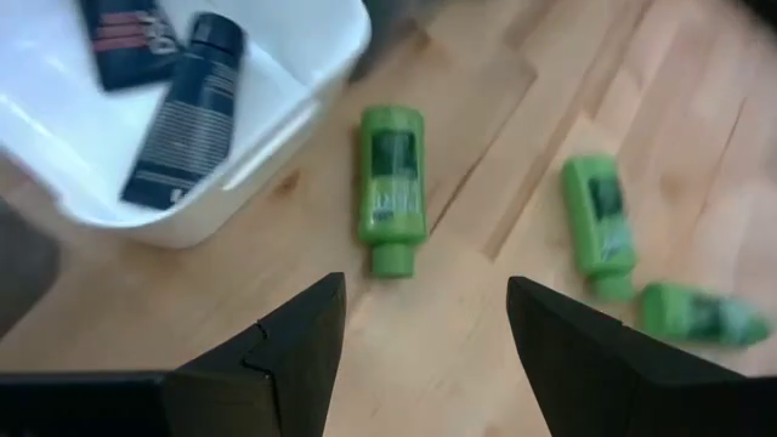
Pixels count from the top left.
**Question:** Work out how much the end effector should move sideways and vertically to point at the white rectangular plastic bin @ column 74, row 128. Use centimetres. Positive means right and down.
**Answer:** [-17.0, -3.3]

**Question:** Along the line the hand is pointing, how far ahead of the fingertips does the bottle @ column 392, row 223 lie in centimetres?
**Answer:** 10.1

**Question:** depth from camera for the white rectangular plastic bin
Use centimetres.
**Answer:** 19.5

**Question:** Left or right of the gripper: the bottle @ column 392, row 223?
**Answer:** left

